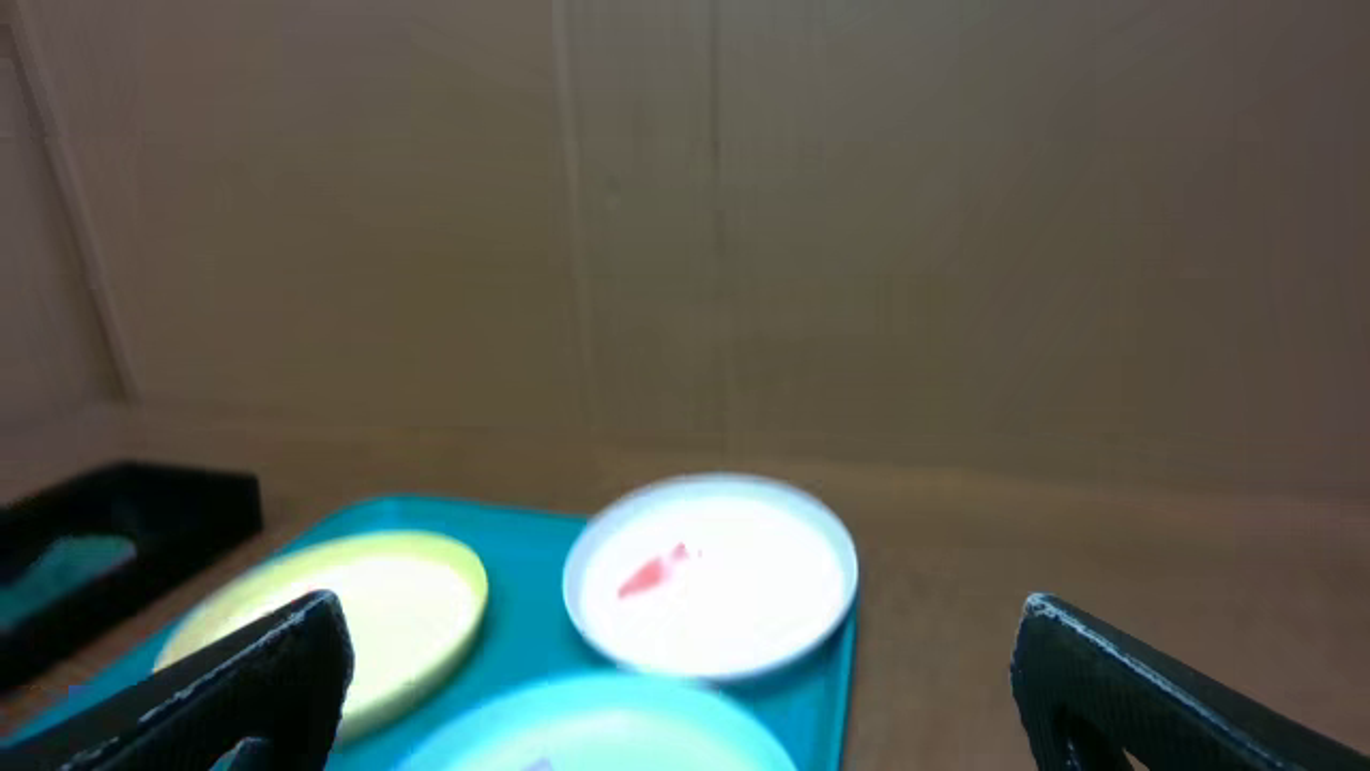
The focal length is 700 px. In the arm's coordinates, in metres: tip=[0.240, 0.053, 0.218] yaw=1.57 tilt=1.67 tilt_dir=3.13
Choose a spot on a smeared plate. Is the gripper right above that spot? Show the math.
Smeared plate: pixel (587, 720)
Going straight down, the gripper lands: below the image
Error right in the image ≈ -0.057 m
Error up in the image ≈ 0.194 m
Image right, in the arm's axes = (cos(yaw), sin(yaw)) = (cos(1.57), sin(1.57)) = (0.001, 1.000)
Image up, in the arm's axes = (-sin(yaw), cos(yaw)) = (-1.000, 0.001)
Move = error right × image right + error up × image up = -0.057 × (0.001, 1.000) + 0.194 × (-1.000, 0.001) = (-0.194, -0.057) m
Goal = tip + move = (0.240, 0.053) + (-0.194, -0.057) = (0.046, -0.004) m
Distance to move = √((-0.194)² + (-0.057)²) = 0.202 m
Lined up (within 0.02 m)? 0.202 ≥ 0.02, so no
